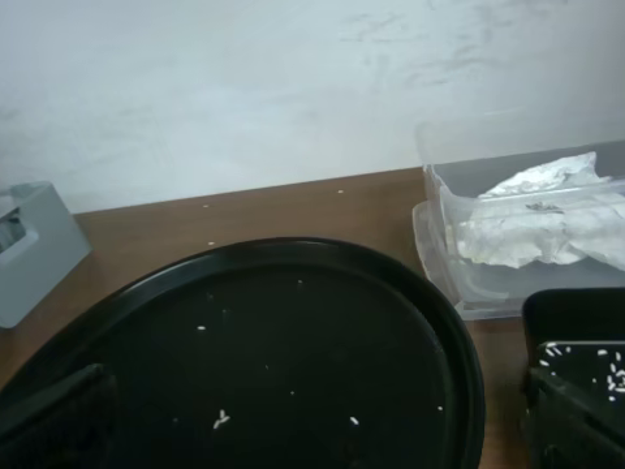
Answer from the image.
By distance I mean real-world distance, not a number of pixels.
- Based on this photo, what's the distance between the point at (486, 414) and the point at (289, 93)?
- A straight line from the point at (486, 414) to the point at (289, 93) would be 45.1 centimetres long.
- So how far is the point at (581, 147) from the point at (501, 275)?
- The distance of the point at (581, 147) from the point at (501, 275) is about 32.6 centimetres.
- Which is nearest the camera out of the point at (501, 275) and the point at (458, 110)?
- Looking at the point at (501, 275) and the point at (458, 110), the camera sits closer to the point at (501, 275).
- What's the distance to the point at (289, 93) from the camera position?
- Looking through the camera, the point at (289, 93) is about 56.7 centimetres away.
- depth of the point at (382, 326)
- The distance from the camera to the point at (382, 326) is 34.2 centimetres.
